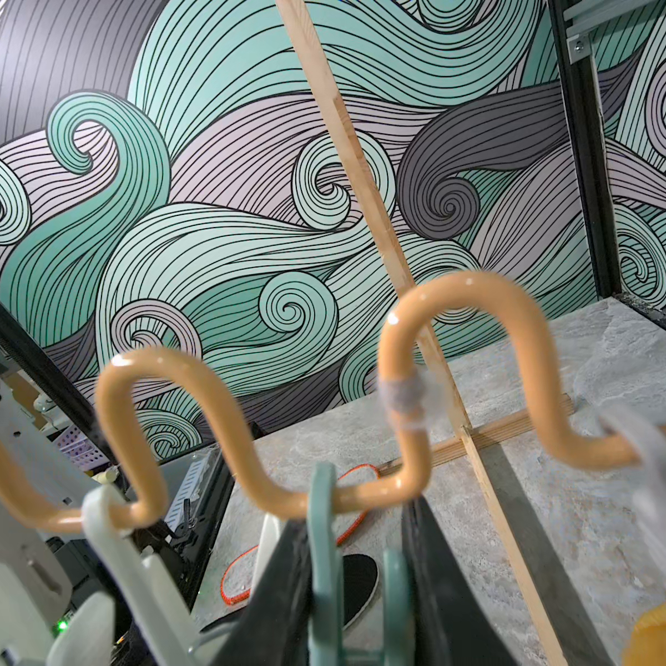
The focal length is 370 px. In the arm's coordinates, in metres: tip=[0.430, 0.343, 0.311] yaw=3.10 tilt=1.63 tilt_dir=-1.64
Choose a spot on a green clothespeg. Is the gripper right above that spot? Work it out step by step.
Green clothespeg: pixel (325, 519)
Going straight down, the gripper lands at: (357, 542)
Error right in the image ~ 0.001 m
Error up in the image ~ -0.011 m (measured parallel to the ground, though from here the point appears above the landing spot)
Image right, in the arm's axes = (cos(yaw), sin(yaw)) = (cos(3.10), sin(3.10)) = (-0.999, 0.042)
Image up, in the arm's axes = (-sin(yaw), cos(yaw)) = (-0.042, -0.999)
Move = error right * image right + error up * image up = 0.001 * (-0.999, 0.042) + (-0.011) * (-0.042, -0.999) = (-0.001, 0.011) m
Target = tip + move = (0.430, 0.343) + (-0.001, 0.011) = (0.429, 0.354) m
Length of the move = sqrt((-0.001)**2 + 0.011**2) = 0.011 m
Lined up (within 0.02 m)? 0.011 < 0.02, so yes
